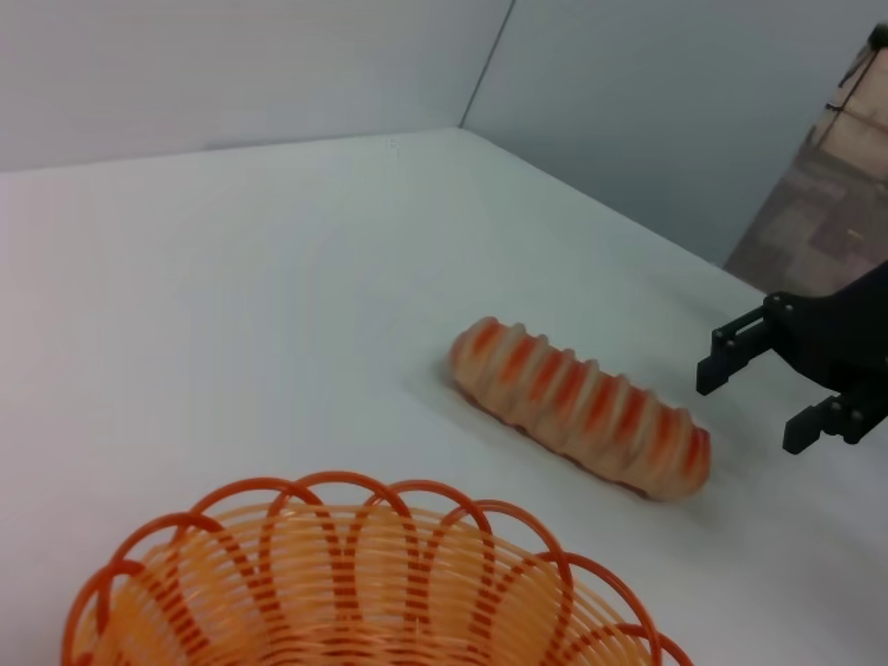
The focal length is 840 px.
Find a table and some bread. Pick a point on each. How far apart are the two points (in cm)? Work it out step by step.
Table: pixel (416, 208), depth ≈ 64.3 cm
Bread: pixel (584, 410), depth ≈ 41.6 cm
Difference across the image ≈ 16.0 cm
Depth difference = 64.3 - 41.6 = 22.7 cm
Straight-line distance = √(difference across the image² + depth difference²) = √(16.0² + 22.7²) = 27.8 cm
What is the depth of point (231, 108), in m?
0.575
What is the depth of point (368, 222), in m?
0.583
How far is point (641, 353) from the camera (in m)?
0.575
